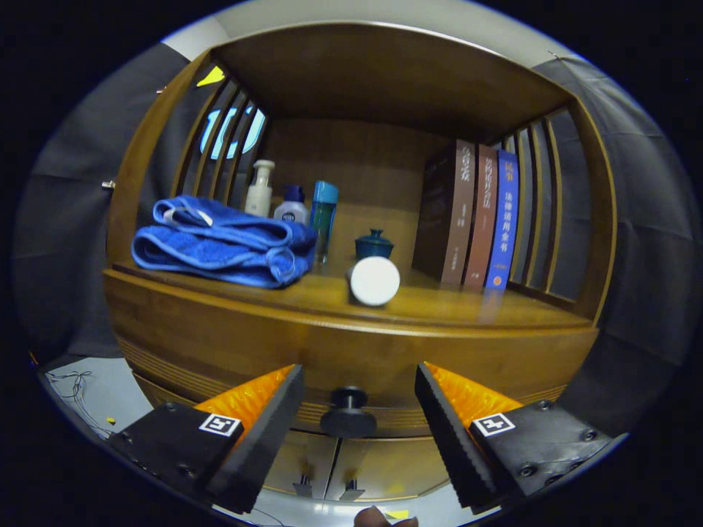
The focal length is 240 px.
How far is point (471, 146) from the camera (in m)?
0.31
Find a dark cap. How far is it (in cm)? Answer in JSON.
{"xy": [294, 192], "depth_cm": 37.1}
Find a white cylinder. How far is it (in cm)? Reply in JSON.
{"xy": [374, 280], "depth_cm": 17.6}
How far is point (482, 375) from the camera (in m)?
0.15
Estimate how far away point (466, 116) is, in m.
0.34
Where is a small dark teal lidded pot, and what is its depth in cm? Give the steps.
Pixel: (373, 244)
Opposite edges: (355, 246), (391, 242)
Size in pixels = sqrt((391 - 355)**2 + (246 - 242)**2) = 36 px
Actual size ~ 5.9 cm
Distance = focal length * actual size / size in pixels = 240 * 5.9 / 36 = 39.3 cm
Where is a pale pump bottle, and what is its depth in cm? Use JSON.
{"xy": [259, 189], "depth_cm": 34.6}
